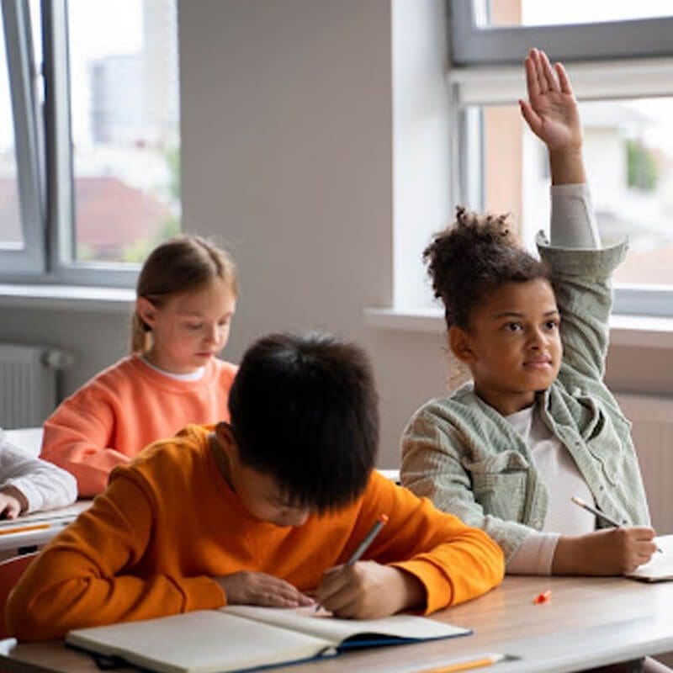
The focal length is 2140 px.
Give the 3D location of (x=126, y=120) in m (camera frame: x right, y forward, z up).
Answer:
(-0.73, 7.48, 0.75)

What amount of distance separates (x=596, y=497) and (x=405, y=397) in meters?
2.35

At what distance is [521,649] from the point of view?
8.13 ft

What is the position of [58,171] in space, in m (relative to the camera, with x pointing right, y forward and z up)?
(-1.00, 7.71, 0.59)

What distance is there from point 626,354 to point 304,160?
1260 millimetres

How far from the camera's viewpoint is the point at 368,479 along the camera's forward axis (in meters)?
2.60

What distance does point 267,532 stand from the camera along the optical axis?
282 centimetres

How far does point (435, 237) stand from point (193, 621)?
1275 mm

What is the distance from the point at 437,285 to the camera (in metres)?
3.62

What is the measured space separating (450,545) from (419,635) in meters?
0.38

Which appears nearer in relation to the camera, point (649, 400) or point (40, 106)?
point (649, 400)

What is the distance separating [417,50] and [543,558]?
297cm

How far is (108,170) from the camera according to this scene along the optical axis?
7604mm

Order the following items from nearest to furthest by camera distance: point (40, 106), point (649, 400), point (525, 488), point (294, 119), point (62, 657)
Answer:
point (62, 657) → point (525, 488) → point (649, 400) → point (294, 119) → point (40, 106)

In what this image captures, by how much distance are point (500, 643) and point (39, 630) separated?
0.55 metres

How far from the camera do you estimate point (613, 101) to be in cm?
554

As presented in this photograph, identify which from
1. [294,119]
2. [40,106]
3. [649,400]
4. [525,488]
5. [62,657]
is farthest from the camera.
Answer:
[40,106]

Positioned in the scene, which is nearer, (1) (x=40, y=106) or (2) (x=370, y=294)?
(2) (x=370, y=294)

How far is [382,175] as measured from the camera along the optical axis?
5794 mm

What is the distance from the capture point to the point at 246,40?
6.16m

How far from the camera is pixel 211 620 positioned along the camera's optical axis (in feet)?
8.39

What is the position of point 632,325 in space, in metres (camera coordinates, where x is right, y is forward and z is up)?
(0.71, 5.18, 0.03)

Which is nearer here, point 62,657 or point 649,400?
point 62,657
